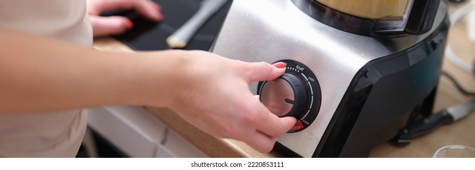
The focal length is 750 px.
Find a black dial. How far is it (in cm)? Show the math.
Position in the image: (292, 95)
Edge pixels: (278, 61), (311, 122)
Size in the image = √((311 − 278)² + (122 − 61)²) = 69 px
True size ≈ 6.8 cm
Depth = focal length × true size / size in the image = 750 × 6.8 / 69 = 73.9 cm
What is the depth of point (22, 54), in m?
0.561
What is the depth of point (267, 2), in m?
0.770
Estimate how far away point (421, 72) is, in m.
0.772
